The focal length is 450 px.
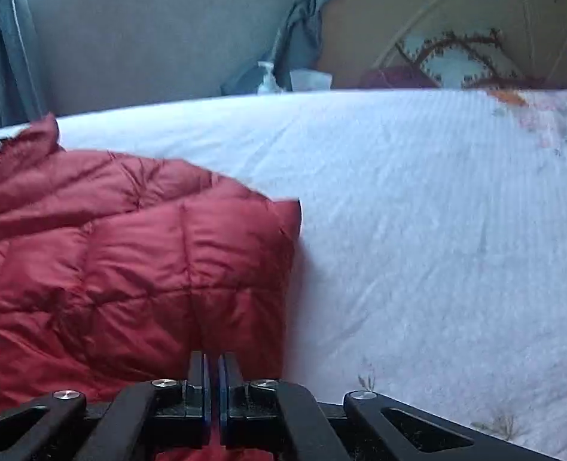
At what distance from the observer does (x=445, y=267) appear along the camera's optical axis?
0.256 meters

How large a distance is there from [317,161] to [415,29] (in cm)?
108.6

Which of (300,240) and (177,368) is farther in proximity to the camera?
(300,240)

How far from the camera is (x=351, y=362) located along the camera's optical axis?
0.203 m

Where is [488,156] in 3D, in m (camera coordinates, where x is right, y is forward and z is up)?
(0.186, 0.372, 0.068)

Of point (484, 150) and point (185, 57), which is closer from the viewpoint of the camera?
point (484, 150)

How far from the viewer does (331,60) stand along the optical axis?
122.0 centimetres

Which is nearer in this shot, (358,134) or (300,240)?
(300,240)

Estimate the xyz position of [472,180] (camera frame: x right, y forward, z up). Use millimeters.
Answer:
(152, 336, 41)

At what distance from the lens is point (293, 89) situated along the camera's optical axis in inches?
44.64

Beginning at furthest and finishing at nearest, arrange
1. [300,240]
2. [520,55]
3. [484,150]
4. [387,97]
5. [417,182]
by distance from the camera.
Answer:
[520,55], [387,97], [484,150], [417,182], [300,240]

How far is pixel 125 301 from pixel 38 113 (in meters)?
1.114

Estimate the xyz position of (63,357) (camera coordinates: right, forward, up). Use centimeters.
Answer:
(-10.2, 18.7, -6.0)

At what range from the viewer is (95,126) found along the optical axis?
0.398m

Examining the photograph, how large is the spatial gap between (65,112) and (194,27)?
0.462m

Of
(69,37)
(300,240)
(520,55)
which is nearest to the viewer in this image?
(300,240)

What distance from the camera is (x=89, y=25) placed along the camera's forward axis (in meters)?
1.092

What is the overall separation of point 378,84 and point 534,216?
986 mm

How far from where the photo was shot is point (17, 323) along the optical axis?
0.190 metres

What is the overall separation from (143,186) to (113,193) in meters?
0.020

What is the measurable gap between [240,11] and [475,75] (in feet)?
2.233

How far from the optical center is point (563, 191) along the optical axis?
0.336 metres

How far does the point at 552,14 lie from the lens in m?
1.251
